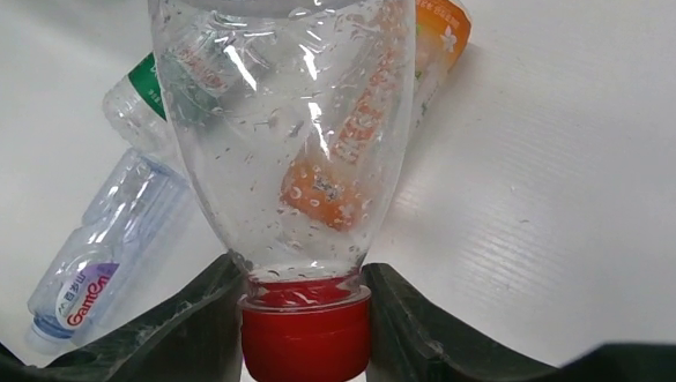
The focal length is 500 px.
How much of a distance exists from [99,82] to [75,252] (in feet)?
0.621

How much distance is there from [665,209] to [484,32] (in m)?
0.175

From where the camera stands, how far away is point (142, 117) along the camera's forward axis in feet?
1.276

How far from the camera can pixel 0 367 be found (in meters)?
0.033

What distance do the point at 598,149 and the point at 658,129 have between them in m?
0.038

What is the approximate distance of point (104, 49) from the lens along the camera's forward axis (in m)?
0.489

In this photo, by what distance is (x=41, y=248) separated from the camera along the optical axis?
45.4 centimetres

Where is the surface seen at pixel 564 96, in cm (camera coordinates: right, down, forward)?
(15.8, -6.6, 35.9)

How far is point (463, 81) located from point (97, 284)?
1.058ft

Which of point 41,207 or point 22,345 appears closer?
point 22,345

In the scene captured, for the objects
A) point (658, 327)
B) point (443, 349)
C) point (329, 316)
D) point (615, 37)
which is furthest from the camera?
point (615, 37)

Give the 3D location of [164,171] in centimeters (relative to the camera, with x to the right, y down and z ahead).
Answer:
(-14.4, -1.6, 40.6)

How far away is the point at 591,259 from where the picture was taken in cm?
32.9

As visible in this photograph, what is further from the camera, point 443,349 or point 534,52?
point 534,52

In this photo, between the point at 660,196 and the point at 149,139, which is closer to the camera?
the point at 660,196

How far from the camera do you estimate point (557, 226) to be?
13.37 inches

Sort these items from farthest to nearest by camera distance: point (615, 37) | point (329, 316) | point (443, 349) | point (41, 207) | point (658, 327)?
point (41, 207), point (615, 37), point (658, 327), point (329, 316), point (443, 349)

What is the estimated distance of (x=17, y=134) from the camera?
49.6 cm

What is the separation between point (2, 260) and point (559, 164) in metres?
0.499

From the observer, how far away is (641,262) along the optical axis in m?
0.321

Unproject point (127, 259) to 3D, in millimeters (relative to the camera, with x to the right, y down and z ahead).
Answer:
(-172, 56, 397)

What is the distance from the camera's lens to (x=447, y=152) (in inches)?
14.64

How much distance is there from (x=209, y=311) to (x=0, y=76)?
566 millimetres
